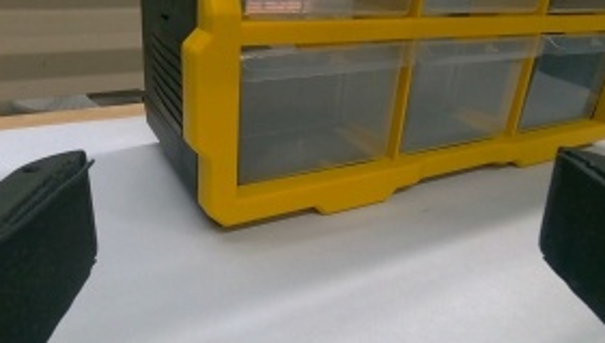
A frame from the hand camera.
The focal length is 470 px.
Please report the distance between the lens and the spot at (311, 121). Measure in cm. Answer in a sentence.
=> The depth is 28.1 centimeters.
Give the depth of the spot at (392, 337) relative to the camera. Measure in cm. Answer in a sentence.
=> It's 21.4 centimeters away.
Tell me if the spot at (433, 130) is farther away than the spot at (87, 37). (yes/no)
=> No
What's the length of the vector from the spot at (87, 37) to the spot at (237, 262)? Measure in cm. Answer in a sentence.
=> I'd say 124.8 centimeters.
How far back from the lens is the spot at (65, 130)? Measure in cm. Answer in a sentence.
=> It's 38.6 centimeters away.
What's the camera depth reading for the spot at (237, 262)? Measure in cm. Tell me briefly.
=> Somewhere near 25.0 centimeters.
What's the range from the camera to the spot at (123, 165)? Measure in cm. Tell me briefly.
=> Around 33.8 centimeters.
